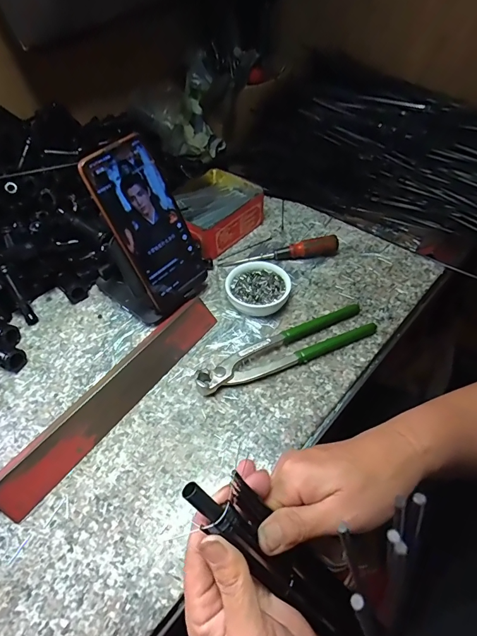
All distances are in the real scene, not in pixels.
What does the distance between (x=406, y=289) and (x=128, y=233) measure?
32.6 cm

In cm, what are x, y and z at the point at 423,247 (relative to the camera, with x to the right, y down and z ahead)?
(25.4, -9.6, 53.4)

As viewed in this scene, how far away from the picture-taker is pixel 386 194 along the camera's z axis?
0.58 m

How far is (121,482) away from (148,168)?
0.29m

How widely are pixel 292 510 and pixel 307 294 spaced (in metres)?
0.28

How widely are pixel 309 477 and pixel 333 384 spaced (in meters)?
0.15

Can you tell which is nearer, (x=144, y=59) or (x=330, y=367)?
(x=330, y=367)

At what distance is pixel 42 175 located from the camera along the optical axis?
460mm

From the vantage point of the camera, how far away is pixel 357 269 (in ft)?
1.61

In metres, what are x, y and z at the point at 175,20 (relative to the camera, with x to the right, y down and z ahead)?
(-0.103, -0.480, 0.633)

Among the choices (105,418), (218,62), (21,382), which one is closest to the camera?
(105,418)

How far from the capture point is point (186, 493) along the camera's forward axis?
0.20 m

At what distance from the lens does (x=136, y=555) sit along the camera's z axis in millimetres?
284

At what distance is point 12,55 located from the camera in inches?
21.24

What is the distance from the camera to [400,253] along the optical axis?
50.7cm

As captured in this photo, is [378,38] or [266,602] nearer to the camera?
[266,602]

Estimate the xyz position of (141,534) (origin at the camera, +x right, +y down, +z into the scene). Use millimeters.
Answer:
(-76, 170, 294)

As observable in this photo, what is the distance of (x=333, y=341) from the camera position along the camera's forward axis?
1.333 feet

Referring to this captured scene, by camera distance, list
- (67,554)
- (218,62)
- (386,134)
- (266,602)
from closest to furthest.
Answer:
(266,602), (67,554), (386,134), (218,62)

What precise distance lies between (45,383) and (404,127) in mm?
617

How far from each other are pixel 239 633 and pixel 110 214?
0.34 meters

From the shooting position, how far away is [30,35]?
1.575ft
